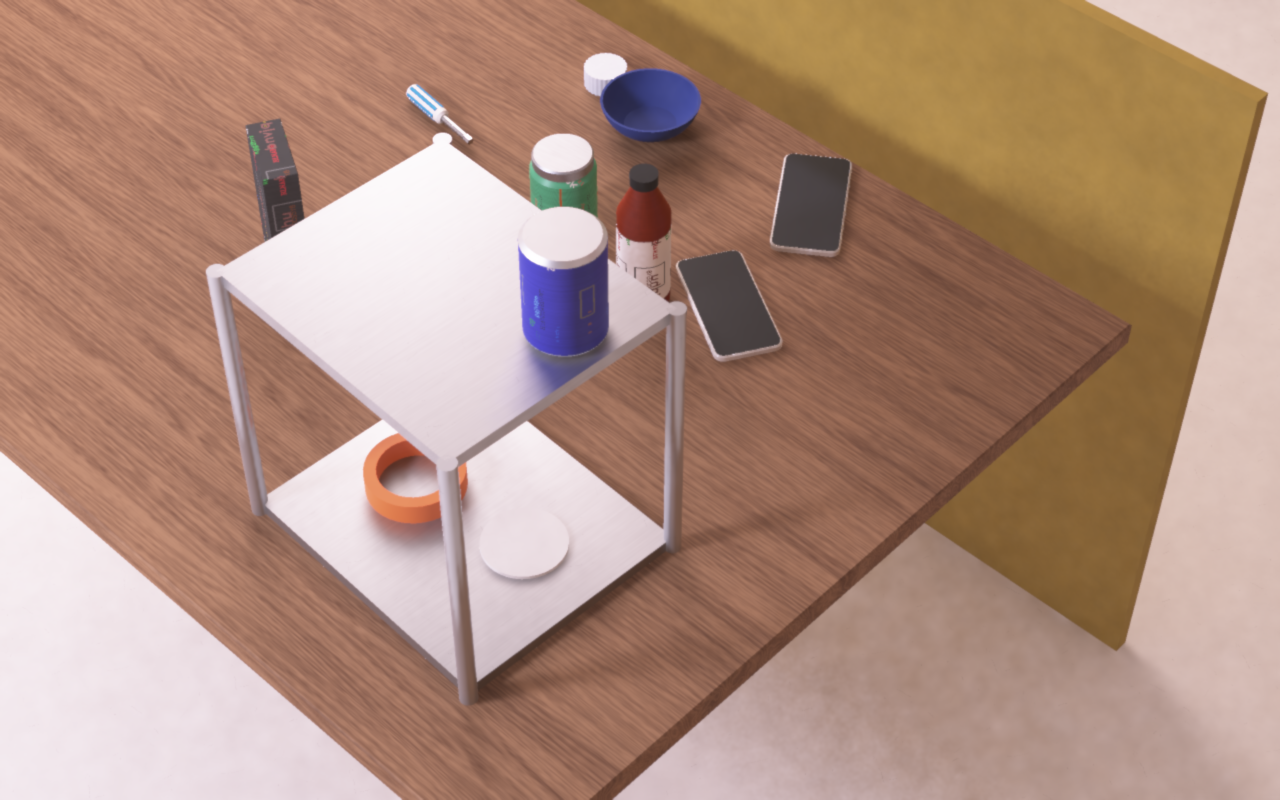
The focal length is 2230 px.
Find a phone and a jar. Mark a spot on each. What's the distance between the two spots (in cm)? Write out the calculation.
Phone: at (811, 205), depth ≈ 248.6 cm
Jar: at (564, 174), depth ≈ 236.6 cm
Difference across the image ≈ 27.2 cm
Depth difference = 248.6 - 236.6 = 12.0 cm
Straight-line distance = √(difference across the image² + depth difference²) = √(27.2² + 12.0²) = 29.7 cm
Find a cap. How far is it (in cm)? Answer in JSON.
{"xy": [602, 71], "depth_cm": 262.3}
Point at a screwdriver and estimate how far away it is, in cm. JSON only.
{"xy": [435, 110], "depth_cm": 258.5}
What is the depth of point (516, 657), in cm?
205.8
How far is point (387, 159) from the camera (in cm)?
255.2
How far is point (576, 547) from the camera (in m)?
2.14
